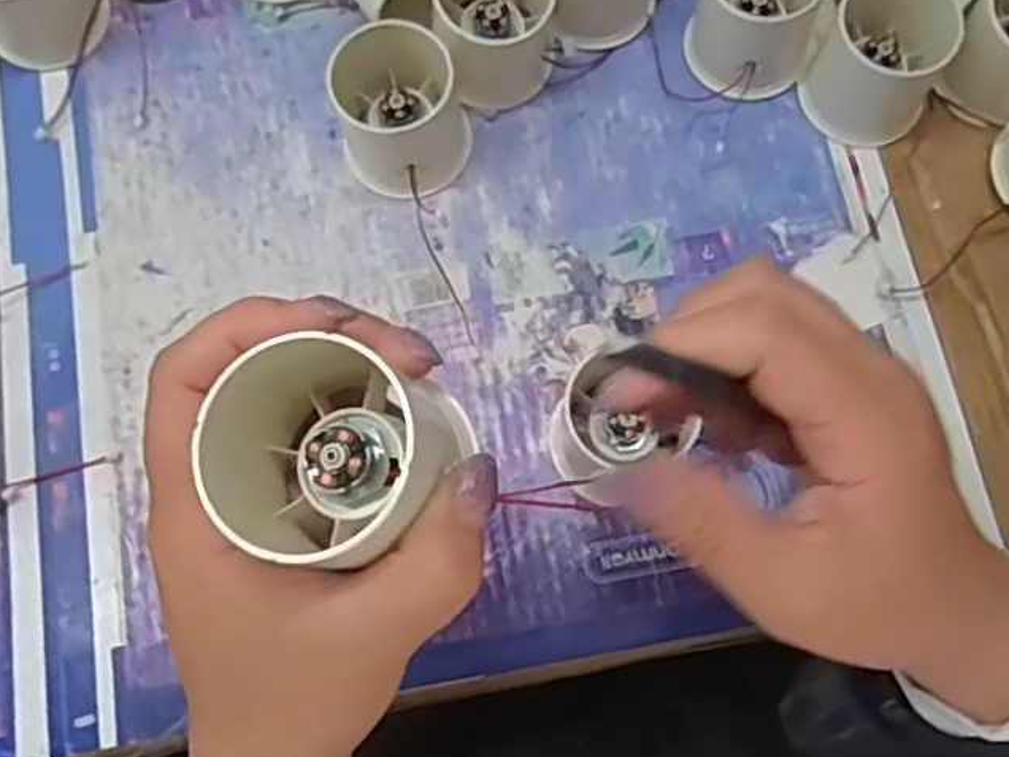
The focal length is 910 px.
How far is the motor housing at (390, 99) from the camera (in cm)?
39.2
